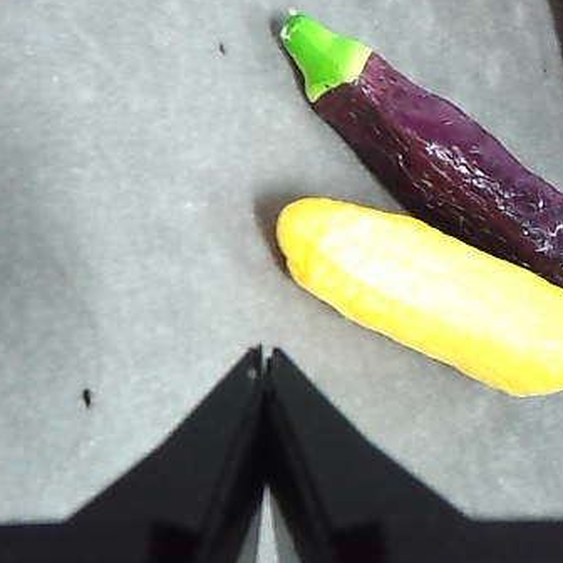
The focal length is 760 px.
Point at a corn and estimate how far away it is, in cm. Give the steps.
Pixel: (409, 282)
Edge pixels: (409, 345), (458, 241)
Apparent size = sqrt((458 - 409)^2 + (345 - 241)^2) = 115 px
Real size ≈ 3.8 cm
Distance from the camera = focal length * real size / apparent size = 760 * 3.8 / 115 = 25.1 cm
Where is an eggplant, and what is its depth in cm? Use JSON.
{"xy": [446, 170], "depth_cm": 26.7}
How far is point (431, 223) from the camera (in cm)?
28.3
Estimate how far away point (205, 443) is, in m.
0.10
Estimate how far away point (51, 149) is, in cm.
21.1
